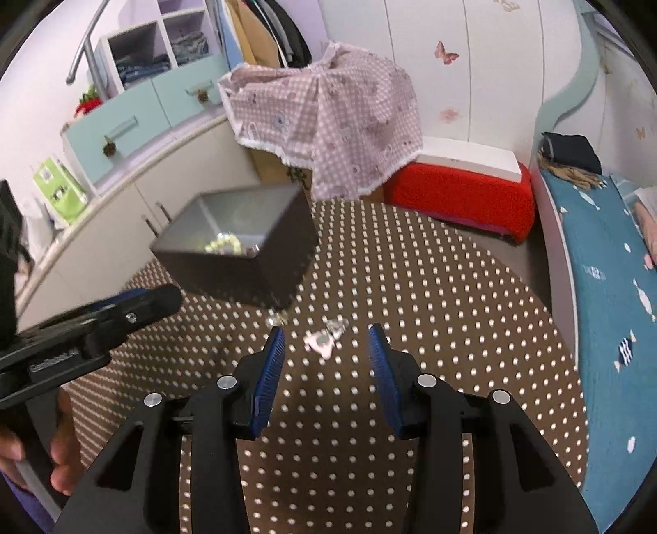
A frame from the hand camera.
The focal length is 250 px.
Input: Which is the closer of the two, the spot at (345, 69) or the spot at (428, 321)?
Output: spot at (428, 321)
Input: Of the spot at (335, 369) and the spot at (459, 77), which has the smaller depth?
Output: spot at (335, 369)
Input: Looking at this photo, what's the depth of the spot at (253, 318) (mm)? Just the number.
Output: 214
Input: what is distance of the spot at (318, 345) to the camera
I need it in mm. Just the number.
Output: 179
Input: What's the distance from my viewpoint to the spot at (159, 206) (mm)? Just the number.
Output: 715
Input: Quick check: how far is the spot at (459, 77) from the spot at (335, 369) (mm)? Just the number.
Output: 1413
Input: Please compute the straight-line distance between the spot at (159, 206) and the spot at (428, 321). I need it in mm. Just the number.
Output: 875
